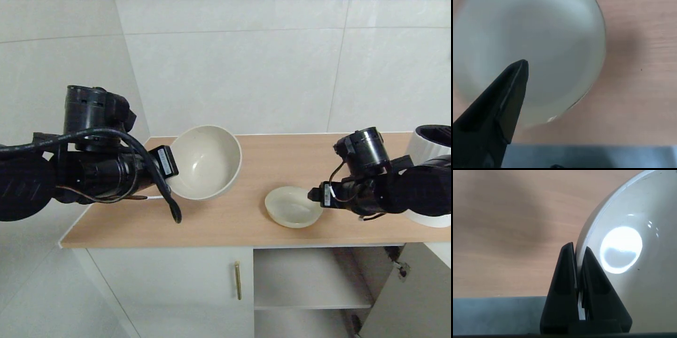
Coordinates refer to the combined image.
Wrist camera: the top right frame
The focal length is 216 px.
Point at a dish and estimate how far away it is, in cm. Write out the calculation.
Location: (526, 44)
Opposite edges: (456, 13), (598, 72)
Size in pixels = √((598 - 456)² + (72 - 13)²) = 154 px
True size ≈ 15.2 cm
Depth = focal length × true size / size in pixels = 216 × 15.2 / 154 = 21.3 cm
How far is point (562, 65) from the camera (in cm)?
19.7
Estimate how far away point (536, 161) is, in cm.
18.9
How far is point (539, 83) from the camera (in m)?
0.20
